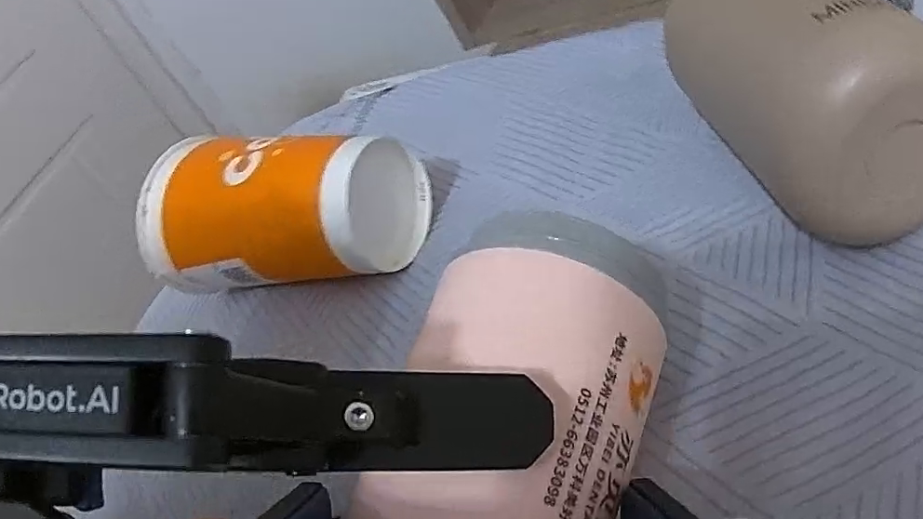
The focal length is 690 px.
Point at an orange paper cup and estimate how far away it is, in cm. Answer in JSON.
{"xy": [286, 227], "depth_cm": 28.6}
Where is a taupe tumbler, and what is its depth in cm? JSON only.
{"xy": [825, 106], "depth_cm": 16.0}
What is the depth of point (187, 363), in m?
0.09
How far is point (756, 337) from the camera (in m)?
0.20
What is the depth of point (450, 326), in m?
0.16
